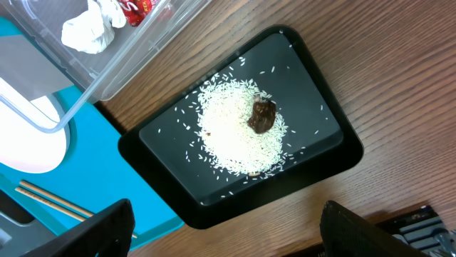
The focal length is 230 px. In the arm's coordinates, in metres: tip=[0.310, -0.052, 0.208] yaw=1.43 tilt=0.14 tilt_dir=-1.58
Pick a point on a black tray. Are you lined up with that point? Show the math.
Black tray: pixel (181, 179)
Going straight down, the gripper lands at: (251, 81)
Offset right in the picture ≈ -0.105 m
Offset up in the picture ≈ -0.163 m
Picture right, in the arm's axes = (cos(yaw), sin(yaw)) = (cos(1.43), sin(1.43)) = (0.140, 0.990)
Picture up, in the arm's axes = (-sin(yaw), cos(yaw)) = (-0.990, 0.140)
Move = offset right × picture right + offset up × picture up = -0.105 × (0.140, 0.990) + (-0.163) × (-0.990, 0.140) = (0.147, -0.127) m
New position = tip + move = (0.310, -0.052) + (0.147, -0.127) = (0.457, -0.179) m
Distance to move = √(0.147² + (-0.127)²) = 0.194 m
Lined up (within 0.02 m)? 0.194 ≥ 0.02, so no
